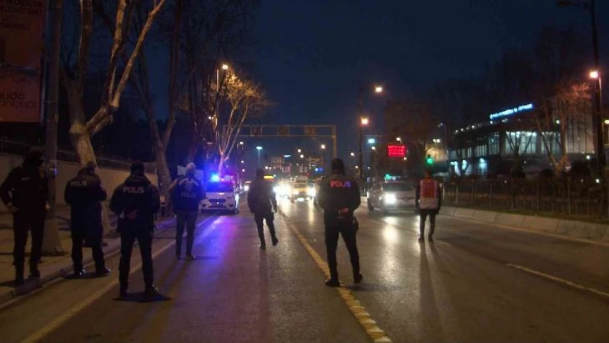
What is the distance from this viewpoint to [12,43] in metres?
12.6

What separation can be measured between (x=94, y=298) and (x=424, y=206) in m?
9.67

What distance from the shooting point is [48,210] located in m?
12.9

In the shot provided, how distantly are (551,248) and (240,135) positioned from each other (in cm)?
5265

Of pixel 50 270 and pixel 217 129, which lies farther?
pixel 217 129

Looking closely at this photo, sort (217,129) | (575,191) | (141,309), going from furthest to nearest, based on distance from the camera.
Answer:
(217,129) > (575,191) > (141,309)

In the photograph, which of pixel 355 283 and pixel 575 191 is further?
pixel 575 191

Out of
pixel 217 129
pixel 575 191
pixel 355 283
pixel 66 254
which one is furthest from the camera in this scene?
pixel 217 129

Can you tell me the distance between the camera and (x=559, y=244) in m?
17.0

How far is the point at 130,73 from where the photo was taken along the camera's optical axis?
21.2 m

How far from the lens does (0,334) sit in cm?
719

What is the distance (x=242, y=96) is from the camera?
50.0 m

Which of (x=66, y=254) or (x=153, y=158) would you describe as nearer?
(x=66, y=254)

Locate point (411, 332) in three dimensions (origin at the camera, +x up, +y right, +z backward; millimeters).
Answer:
(-1824, 1217, -7137)

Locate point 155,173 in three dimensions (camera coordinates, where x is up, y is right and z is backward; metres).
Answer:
(-0.20, -13.62, -57.50)

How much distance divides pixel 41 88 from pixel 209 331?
8.00 metres

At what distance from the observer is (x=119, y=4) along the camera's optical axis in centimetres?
1714

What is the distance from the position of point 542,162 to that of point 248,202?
61477 mm

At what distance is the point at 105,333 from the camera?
283 inches

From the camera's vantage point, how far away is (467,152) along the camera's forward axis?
77.9 meters

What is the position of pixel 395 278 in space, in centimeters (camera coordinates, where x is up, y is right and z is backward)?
(-185, 157, -1088)

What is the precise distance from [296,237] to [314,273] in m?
7.39

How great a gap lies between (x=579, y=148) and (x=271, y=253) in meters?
58.2
